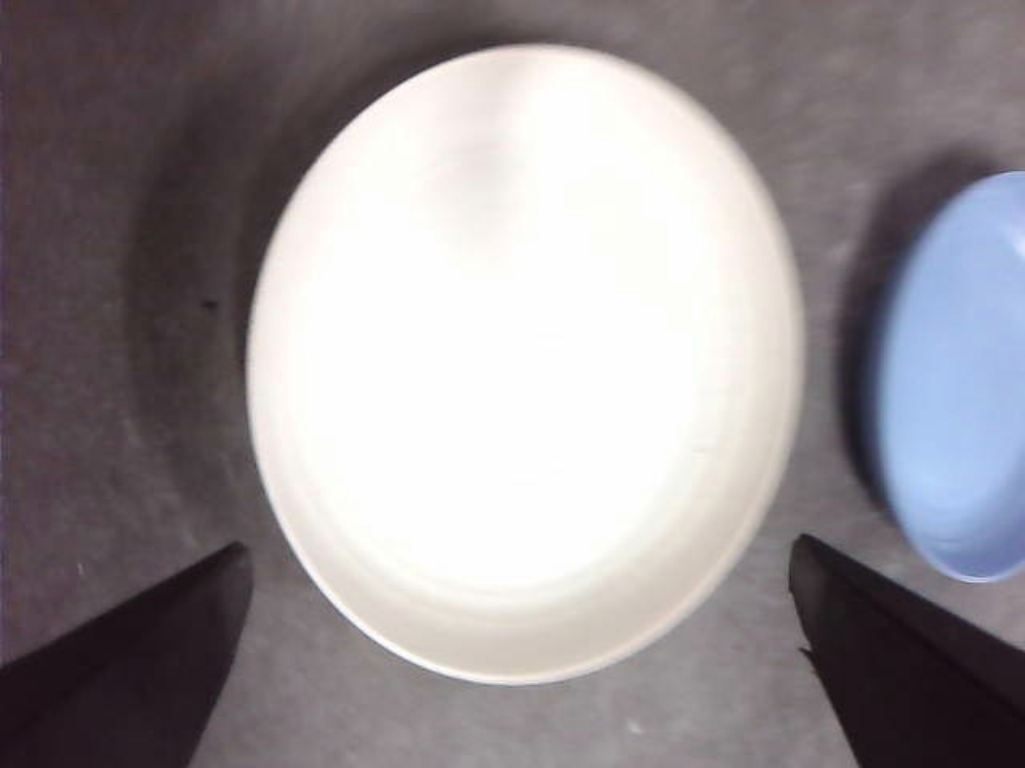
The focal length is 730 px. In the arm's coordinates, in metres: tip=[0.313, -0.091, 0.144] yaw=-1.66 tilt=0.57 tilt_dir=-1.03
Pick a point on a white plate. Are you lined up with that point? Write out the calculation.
White plate: pixel (521, 354)
Going straight down, the gripper lands at: (355, 468)
Offset right in the picture ≈ 0.059 m
Offset up in the picture ≈ 0.035 m
Picture right, in the arm's axes = (cos(yaw), sin(yaw)) = (cos(-1.66), sin(-1.66)) = (-0.089, -0.996)
Picture up, in the arm's axes = (-sin(yaw), cos(yaw)) = (0.996, -0.089)
Move = offset right · picture right + offset up · picture up = 0.059 · (-0.089, -0.996) + 0.035 · (0.996, -0.089) = (0.030, -0.062) m
New position = tip + move = (0.313, -0.091) + (0.030, -0.062) = (0.343, -0.153) m
Distance to move = √(0.030² + (-0.062)²) = 0.069 m
Lined up (within 0.02 m)? 0.069 ≥ 0.02, so no
